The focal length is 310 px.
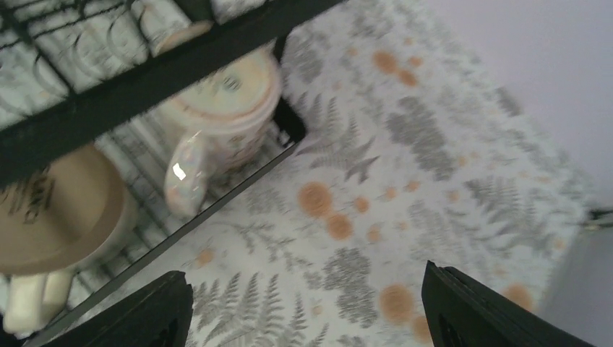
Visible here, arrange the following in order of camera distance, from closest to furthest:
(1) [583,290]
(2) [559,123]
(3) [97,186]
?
(3) [97,186]
(1) [583,290]
(2) [559,123]

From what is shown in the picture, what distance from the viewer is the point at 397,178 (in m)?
0.394

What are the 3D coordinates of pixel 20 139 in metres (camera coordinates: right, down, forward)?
(-0.067, -0.009, 0.072)

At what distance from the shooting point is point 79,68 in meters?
0.320

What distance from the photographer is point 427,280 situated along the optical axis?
0.309 feet

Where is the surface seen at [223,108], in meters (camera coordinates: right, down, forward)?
(-0.055, -0.044, 0.201)

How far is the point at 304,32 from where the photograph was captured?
426 millimetres

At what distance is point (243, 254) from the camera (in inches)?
12.29

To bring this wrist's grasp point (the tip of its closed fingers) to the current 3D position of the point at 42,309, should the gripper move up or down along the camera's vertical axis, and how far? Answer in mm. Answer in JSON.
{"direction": "down", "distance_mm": 53}

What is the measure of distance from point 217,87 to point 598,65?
0.499 m

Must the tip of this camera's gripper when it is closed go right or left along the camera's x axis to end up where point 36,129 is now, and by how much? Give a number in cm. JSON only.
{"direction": "left", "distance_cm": 6.6}

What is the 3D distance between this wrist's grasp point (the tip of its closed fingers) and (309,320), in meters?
0.242

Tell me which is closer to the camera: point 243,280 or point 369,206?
point 243,280

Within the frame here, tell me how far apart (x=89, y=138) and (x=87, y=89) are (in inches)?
0.52

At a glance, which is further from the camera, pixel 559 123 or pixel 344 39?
pixel 559 123

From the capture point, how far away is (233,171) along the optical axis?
284 mm

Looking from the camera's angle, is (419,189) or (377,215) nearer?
(377,215)

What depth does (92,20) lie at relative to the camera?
338 mm

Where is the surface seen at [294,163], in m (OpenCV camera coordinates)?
(-0.015, -0.014, 0.360)

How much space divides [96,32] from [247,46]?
334 millimetres

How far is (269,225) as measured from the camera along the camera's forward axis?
1.078 ft

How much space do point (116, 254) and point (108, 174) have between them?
0.100 metres

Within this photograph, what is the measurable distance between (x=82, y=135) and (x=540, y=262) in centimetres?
52.0

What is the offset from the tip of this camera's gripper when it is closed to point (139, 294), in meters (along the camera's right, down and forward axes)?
(-0.043, -0.005, -0.020)

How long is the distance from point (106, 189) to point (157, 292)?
15.6cm

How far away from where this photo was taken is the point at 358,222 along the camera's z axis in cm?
35.9

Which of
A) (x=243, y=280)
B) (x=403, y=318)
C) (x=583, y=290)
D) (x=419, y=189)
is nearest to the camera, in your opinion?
(x=243, y=280)
